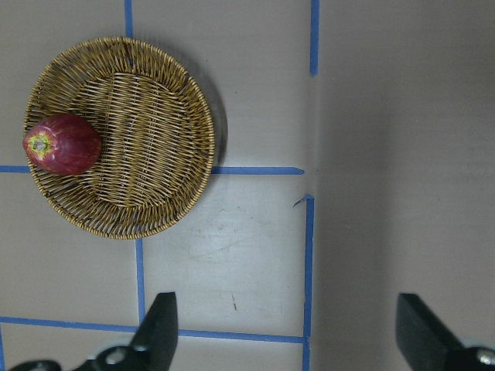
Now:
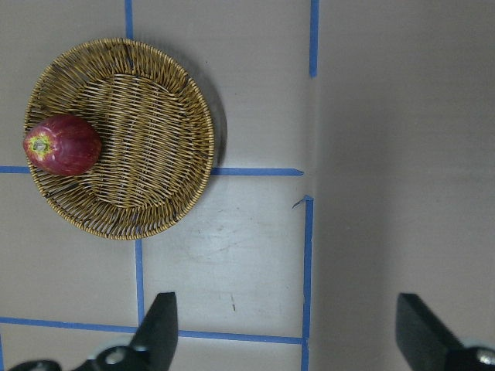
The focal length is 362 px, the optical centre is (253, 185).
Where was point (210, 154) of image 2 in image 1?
[211, 153]
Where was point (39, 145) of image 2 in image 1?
[38, 145]
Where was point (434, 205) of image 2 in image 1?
[435, 204]
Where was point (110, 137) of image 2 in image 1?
[111, 136]
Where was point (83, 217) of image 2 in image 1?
[83, 217]
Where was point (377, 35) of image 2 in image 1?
[378, 33]
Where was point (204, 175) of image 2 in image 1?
[205, 174]
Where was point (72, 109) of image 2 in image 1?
[72, 108]
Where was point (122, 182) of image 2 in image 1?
[123, 182]
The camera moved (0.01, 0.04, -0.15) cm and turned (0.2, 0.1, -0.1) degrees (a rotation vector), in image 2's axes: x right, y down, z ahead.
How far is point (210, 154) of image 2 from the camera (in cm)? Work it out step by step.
In image 1: (211, 153)
Lens distortion: small
With the camera's turn undone = (211, 153) rotated by (-0.2, -0.1, 0.1) degrees = (210, 154)
Parallax in x = 210 - 210 = 0 px, too small to triangulate
Depth by eye ≈ 43.8 cm
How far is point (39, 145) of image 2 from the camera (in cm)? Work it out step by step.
In image 1: (38, 145)
Lens distortion: small
With the camera's turn undone = (38, 145) rotated by (-0.2, -0.1, 0.1) degrees = (37, 146)
Parallax in x = 37 - 39 = -2 px, too small to triangulate
Depth by eye ≈ 41.3 cm
